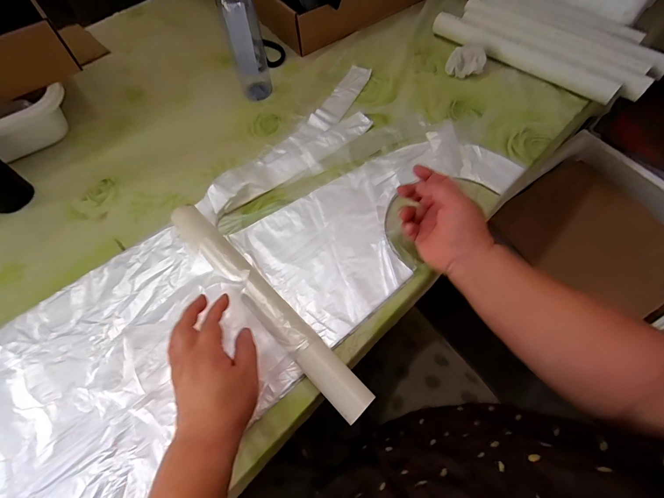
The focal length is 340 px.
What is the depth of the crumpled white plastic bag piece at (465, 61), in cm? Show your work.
Edge pixels: (446, 61), (486, 61)
Real size ≈ 7.4 cm
Size in pixels = 486 − 446 = 40 px
Depth = focal length × real size / size in pixels = 340 × 7.4 / 40 = 62.9 cm
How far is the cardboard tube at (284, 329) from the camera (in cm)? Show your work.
Edge pixels: (175, 209), (362, 411)
Real size ≈ 34.8 cm
Size in pixels = √((362 − 175)² + (411 − 209)²) = 275 px
Depth = focal length × real size / size in pixels = 340 × 34.8 / 275 = 43.0 cm
